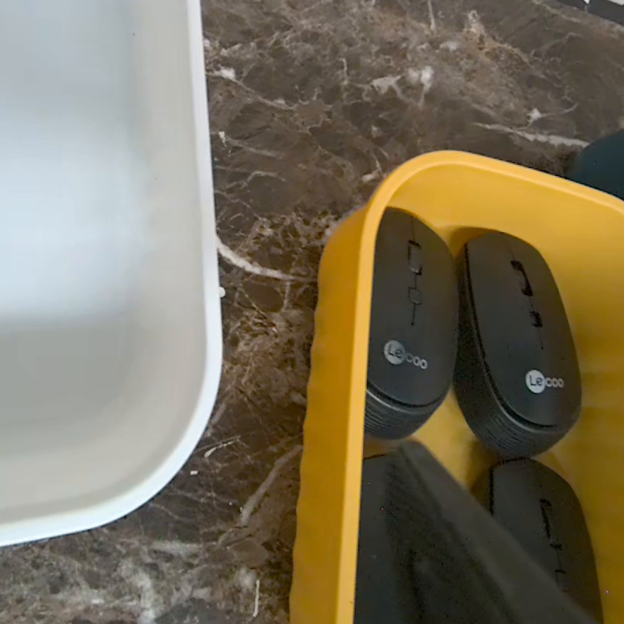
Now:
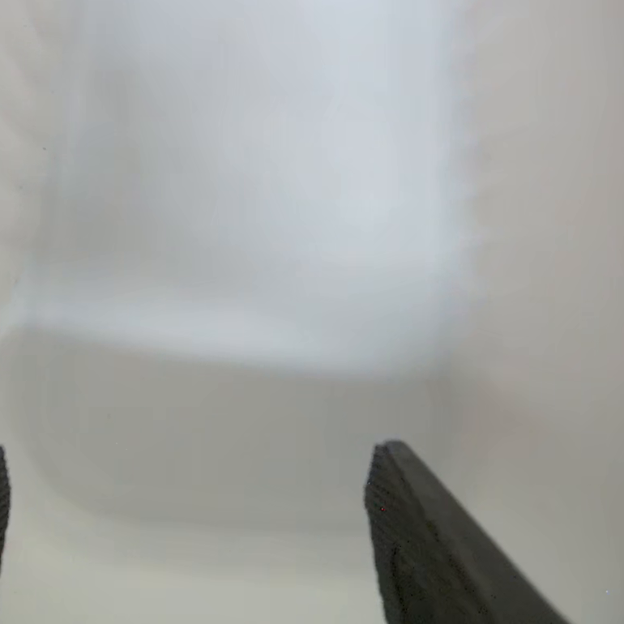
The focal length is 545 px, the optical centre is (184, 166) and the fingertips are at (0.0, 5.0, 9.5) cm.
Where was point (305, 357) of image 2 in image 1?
[32, 311]
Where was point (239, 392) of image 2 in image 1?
out of view
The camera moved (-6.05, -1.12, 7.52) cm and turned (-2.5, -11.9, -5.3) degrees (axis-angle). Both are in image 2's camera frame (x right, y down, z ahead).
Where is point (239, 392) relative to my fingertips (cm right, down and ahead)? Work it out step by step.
Match in image 1: out of view, so can't triangulate
Depth by eye ~ 16.2 cm
Right of the camera ~ 1.6 cm
Down from the camera ~ 6.3 cm
From the fingertips = (right, down, depth) - fingertips = (1.6, 6.3, 16.2) - (0.0, 5.0, 9.5) = (1.6, 1.3, 6.7) cm
Is that point where the fingertips would close? no
